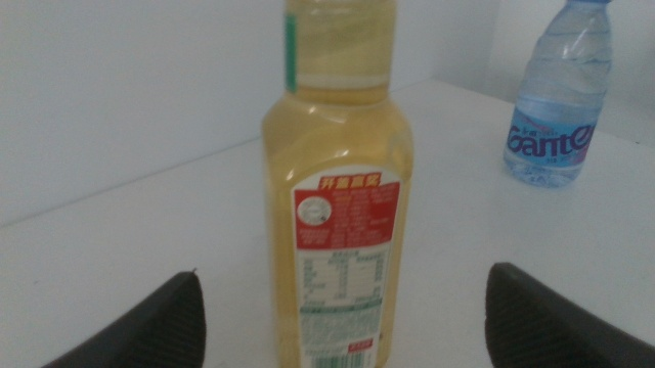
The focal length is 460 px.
The side of the gripper that the bottle at pixel (563, 88) is on is the right.
